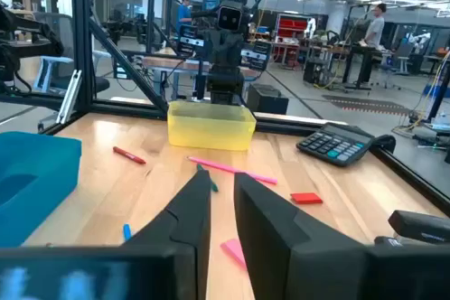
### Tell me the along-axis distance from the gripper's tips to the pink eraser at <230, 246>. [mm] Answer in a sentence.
The axial distance from the jaws to the pink eraser at <230, 246> is 186 millimeters.

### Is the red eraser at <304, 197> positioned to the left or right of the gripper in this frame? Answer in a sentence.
Compared with the jaws, the red eraser at <304, 197> is off to the right.

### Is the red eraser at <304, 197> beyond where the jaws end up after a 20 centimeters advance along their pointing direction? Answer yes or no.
yes

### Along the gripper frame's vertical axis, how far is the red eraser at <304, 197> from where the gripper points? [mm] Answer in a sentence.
The up/down move of the end effector in its own frame that lines it up with the red eraser at <304, 197> is 206 millimeters down.

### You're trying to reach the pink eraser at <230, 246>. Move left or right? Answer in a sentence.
To bring the tool in line with the pink eraser at <230, 246>, nudge it right.

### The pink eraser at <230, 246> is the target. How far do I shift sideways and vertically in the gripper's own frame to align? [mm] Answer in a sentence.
To line the gripper up with the pink eraser at <230, 246> in its own frame, it should move 30 millimeters to the right and 194 millimeters down.

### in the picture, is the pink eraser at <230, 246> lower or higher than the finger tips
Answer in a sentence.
In the picture, the pink eraser at <230, 246> appears lower than the finger tips.

